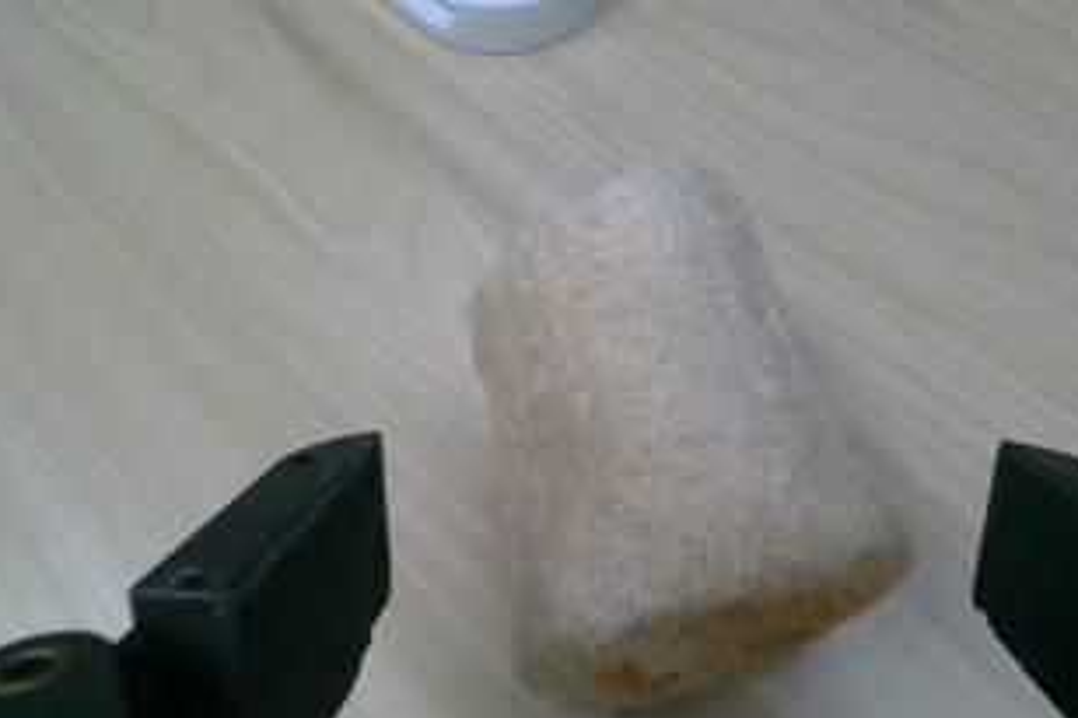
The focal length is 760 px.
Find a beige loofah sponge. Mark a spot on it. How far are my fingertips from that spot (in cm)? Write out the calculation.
Where the fingertips would meet: at (668, 464), depth ≈ 11.2 cm
Beige loofah sponge: at (715, 541), depth ≈ 10.0 cm
Ahead = object depth − fingertip depth = 10.0 − 11.2 = -1.2 cm
Right of the fingertips ≈ 0.5 cm
Down from the fingertips ≈ 0.9 cm
Total distance = √(ahead² + right² + down²) = √((-1.2)² + 0.5² + 0.9²) = 1.6 cm
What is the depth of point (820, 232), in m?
0.20
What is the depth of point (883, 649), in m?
0.15
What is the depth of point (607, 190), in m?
0.13
